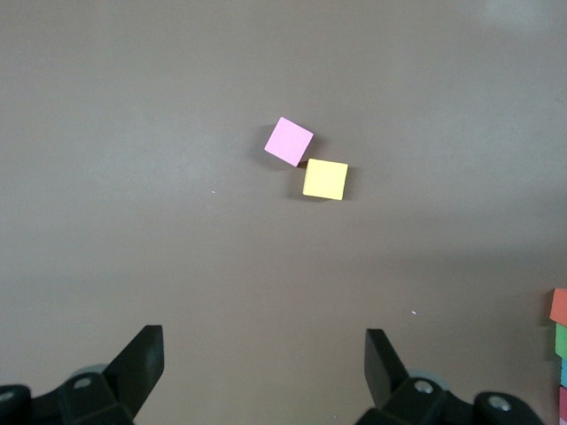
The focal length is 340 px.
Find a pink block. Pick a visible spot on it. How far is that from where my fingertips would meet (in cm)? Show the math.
Where the fingertips would meet: pixel (264, 346), depth ≈ 16.4 cm
Pink block: pixel (288, 142), depth ≈ 55.4 cm
Forward = object depth − fingertip depth = 55.4 − 16.4 = 39.0 cm
Right of the fingertips ≈ 1.4 cm
Down from the fingertips ≈ -18.2 cm
Total distance = √(forward² + right² + down²) = √(39.0² + 1.4² + (-18.2)²) = 43.1 cm
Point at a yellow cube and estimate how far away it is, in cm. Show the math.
Pixel: (325, 176)
Edge pixels: (306, 176), (344, 182)
Apparent size = √((344 − 306)² + (182 − 176)²) = 38 px
Real size ≈ 6.4 cm
Depth = focal length × real size ÷ apparent size = 340 × 6.4 ÷ 38 = 57.3 cm
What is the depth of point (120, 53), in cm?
60.9
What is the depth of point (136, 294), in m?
0.654
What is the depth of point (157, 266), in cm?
64.7
